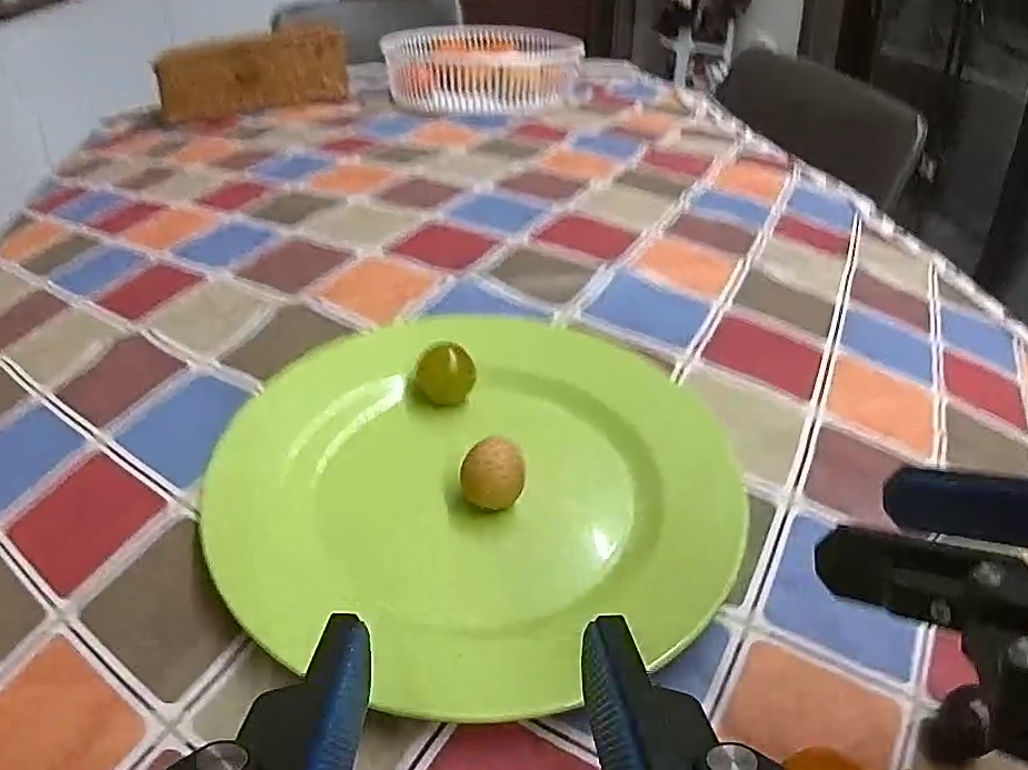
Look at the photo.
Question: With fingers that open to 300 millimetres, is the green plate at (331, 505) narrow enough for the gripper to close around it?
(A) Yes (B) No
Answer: A

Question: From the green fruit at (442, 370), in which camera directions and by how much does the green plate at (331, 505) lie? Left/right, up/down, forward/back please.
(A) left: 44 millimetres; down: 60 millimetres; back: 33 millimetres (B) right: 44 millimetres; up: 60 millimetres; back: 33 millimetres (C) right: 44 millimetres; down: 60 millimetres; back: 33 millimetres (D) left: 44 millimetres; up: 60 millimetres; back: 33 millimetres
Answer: A

